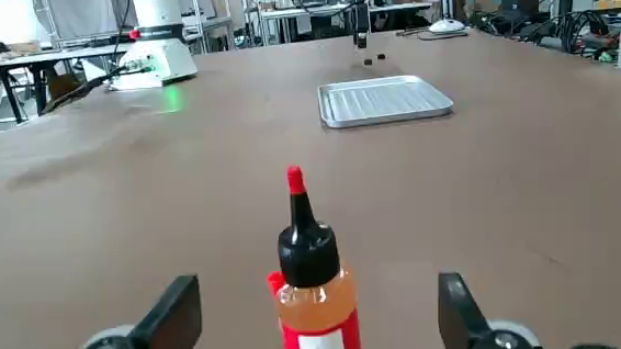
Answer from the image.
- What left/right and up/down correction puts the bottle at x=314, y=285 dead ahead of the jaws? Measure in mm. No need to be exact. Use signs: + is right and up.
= (-3, -3)
